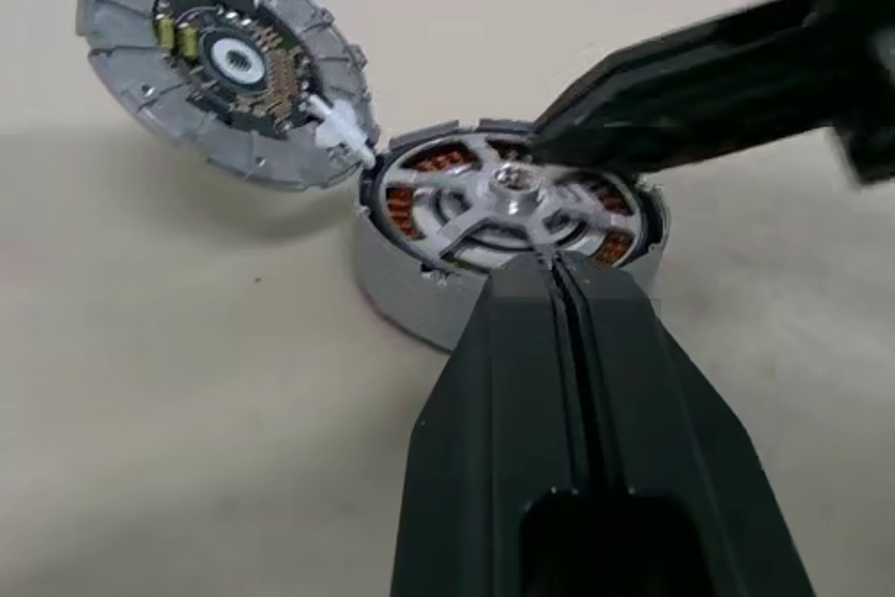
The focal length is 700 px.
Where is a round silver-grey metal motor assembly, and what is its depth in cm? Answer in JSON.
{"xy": [456, 202], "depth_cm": 20.2}
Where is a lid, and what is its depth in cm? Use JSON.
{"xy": [209, 43], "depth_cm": 19.2}
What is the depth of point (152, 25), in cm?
18.0
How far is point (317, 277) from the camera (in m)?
0.20
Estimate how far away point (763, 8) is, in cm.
16.0
